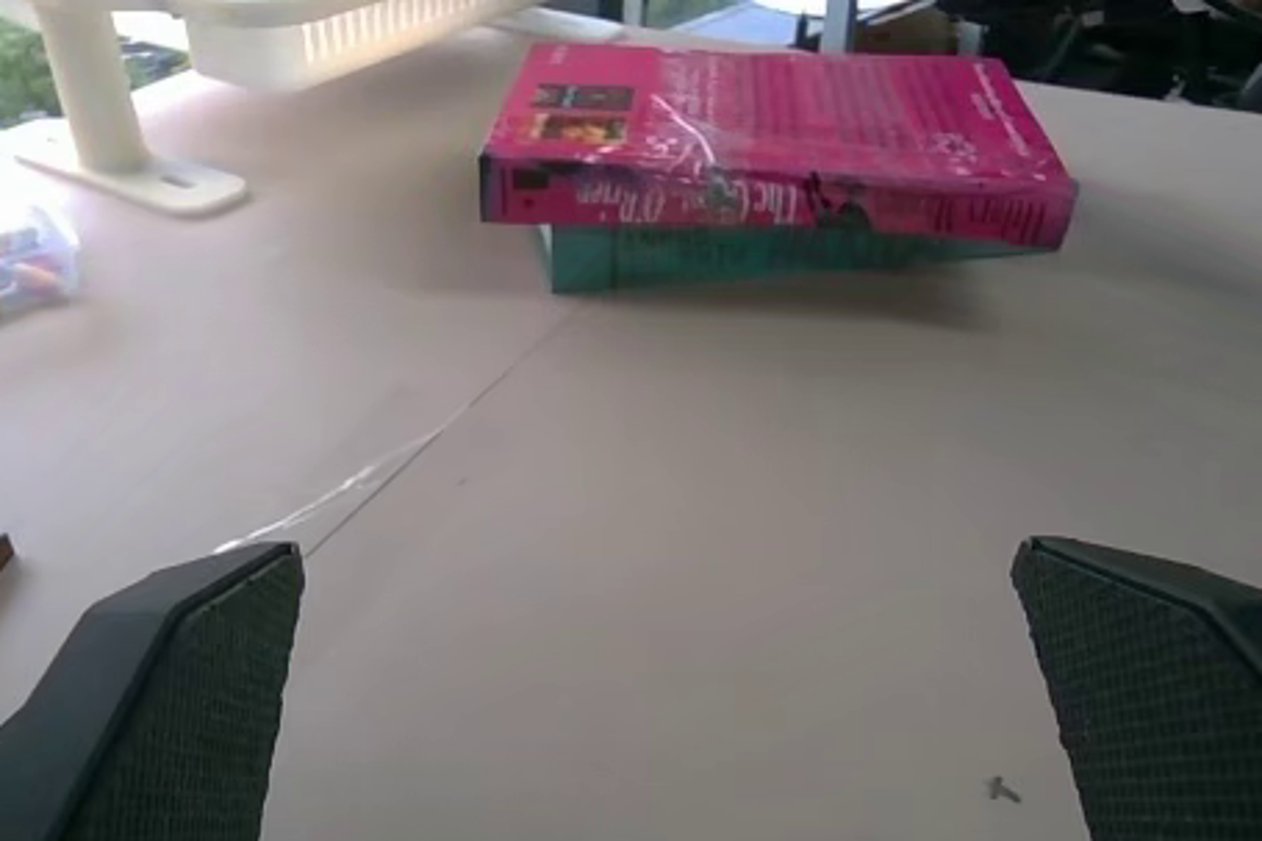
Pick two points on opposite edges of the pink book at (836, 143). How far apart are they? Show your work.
Physical size ≈ 23.0 cm
Edges: (493, 128), (1056, 154)
Apparent size = √((1056 - 493)² + (154 - 128)²) = 564 px
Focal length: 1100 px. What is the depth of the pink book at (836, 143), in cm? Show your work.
Distance from the camera = focal length · physical size / apparent size = 1100 · 23.0 / 564 = 44.9 cm
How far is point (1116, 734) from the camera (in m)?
0.09
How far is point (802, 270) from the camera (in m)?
0.46
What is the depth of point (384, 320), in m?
0.43
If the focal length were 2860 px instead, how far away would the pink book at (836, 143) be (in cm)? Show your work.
Distance from the camera = focal length · physical size / apparent size = 2860 · 23.0 / 564 = 116.6 cm
